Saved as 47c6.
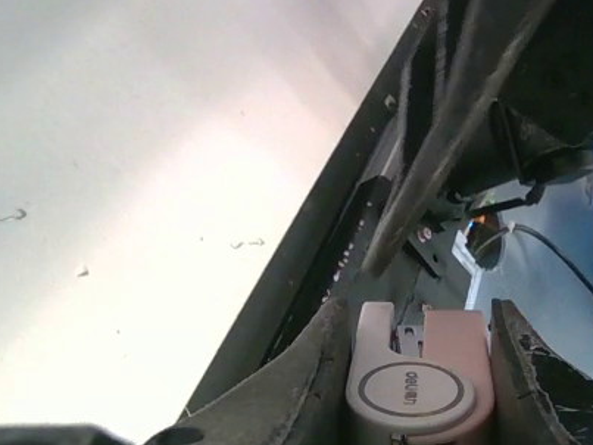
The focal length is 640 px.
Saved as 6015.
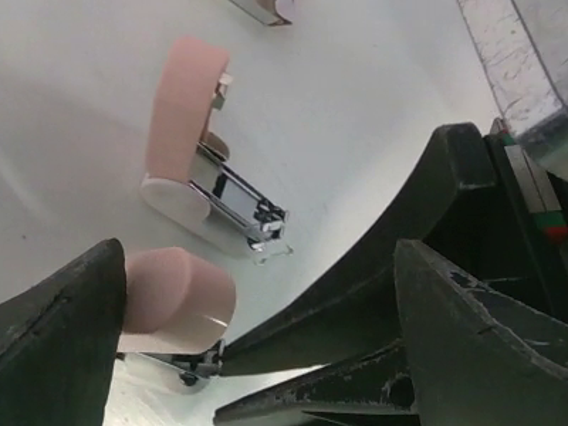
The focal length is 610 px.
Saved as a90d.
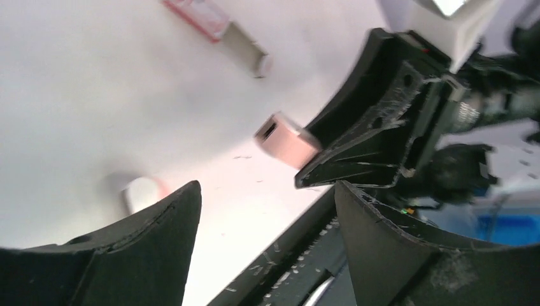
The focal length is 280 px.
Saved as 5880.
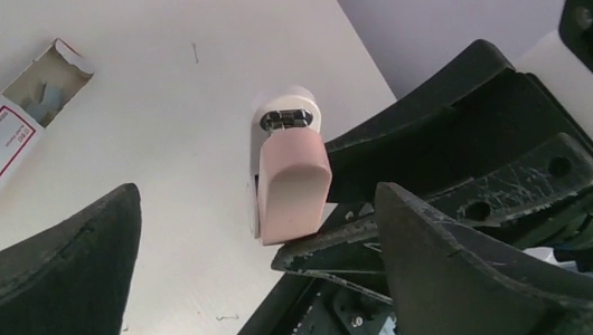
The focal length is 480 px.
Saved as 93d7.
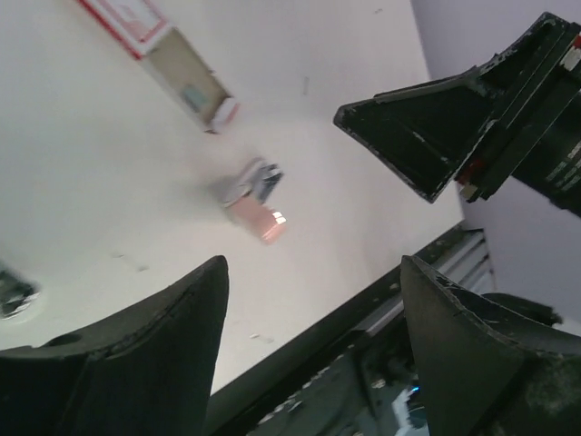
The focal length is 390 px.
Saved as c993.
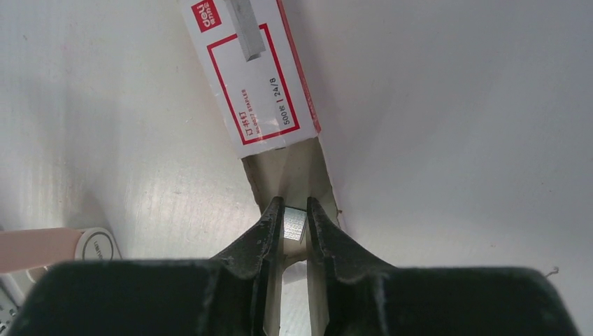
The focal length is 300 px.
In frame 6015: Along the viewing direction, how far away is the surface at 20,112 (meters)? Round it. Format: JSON {"value_m": 0.20}
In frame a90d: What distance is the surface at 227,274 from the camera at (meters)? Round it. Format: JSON {"value_m": 0.28}
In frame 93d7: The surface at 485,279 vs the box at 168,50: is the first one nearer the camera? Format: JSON {"value": false}
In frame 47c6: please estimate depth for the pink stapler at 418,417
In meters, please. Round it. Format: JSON {"value_m": 0.11}
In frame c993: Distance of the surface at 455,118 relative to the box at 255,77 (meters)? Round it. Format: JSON {"value_m": 0.09}
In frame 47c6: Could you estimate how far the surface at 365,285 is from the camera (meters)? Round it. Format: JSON {"value_m": 0.39}
